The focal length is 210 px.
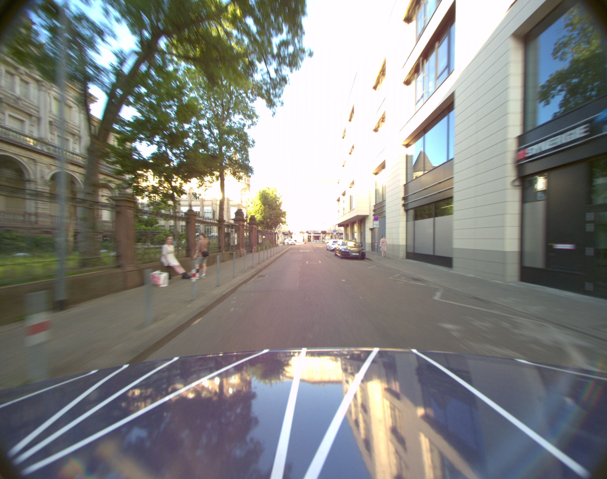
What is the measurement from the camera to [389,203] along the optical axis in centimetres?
1734

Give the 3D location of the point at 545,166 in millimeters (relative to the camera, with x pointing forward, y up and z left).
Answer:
(6301, 2230, -7127)

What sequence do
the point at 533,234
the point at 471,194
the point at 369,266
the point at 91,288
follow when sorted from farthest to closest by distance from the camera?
the point at 369,266 → the point at 471,194 → the point at 533,234 → the point at 91,288

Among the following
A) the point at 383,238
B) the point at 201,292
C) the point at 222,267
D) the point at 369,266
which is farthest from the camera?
the point at 383,238

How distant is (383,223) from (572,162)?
13583 millimetres

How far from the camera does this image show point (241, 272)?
10.1m

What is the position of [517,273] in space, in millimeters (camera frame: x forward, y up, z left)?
(7216, -1075, -7207)

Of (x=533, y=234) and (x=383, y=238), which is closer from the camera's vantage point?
(x=533, y=234)

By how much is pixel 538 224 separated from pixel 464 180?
3.22 metres

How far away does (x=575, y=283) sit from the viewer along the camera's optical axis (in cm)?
578

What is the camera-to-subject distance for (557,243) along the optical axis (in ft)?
20.2

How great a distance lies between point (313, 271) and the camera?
34.9 feet

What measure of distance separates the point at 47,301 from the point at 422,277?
1138 centimetres

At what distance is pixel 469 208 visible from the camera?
29.0 ft

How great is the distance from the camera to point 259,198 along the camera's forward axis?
101 ft

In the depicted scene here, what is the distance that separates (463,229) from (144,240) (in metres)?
12.1

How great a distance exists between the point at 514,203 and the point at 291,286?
26.4 feet

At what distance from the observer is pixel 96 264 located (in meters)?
5.07

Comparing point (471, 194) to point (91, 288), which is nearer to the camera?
point (91, 288)

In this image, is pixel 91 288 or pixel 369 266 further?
pixel 369 266

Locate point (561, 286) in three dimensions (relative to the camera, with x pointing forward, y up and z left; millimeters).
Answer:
(6125, -1283, -7373)

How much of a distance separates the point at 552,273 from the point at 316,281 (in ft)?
23.5

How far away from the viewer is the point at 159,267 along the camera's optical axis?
7073mm
